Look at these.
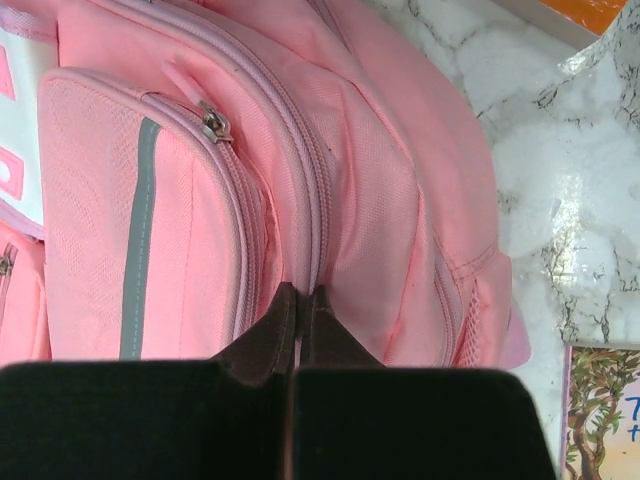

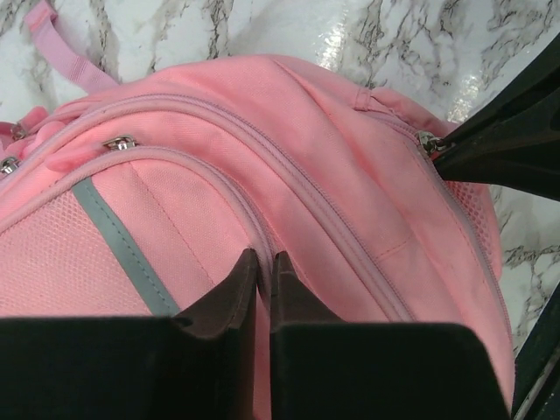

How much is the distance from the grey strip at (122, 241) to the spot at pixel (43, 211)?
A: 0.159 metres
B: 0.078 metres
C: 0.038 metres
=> C
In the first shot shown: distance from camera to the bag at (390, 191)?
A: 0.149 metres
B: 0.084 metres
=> A
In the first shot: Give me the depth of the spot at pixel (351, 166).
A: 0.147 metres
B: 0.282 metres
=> A
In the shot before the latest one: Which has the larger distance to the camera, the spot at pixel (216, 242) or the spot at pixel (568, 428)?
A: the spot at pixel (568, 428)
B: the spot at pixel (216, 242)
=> A
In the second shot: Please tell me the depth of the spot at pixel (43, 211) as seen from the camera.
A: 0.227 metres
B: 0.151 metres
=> B
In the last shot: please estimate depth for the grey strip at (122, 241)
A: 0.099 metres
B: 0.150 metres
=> B
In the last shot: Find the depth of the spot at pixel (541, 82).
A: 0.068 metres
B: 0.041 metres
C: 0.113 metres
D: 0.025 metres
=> C
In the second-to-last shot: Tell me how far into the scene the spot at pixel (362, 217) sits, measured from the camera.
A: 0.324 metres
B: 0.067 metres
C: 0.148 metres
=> C
